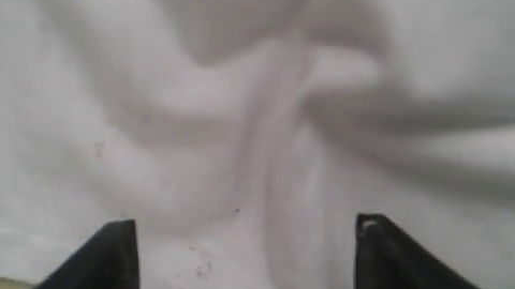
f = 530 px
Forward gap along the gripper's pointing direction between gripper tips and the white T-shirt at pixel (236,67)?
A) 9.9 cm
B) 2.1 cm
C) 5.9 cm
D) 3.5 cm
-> D) 3.5 cm
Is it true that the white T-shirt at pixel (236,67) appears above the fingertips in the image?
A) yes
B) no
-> A) yes
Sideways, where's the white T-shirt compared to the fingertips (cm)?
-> 0.2 cm to the left
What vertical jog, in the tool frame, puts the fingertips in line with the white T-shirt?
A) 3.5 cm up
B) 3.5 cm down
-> A) 3.5 cm up
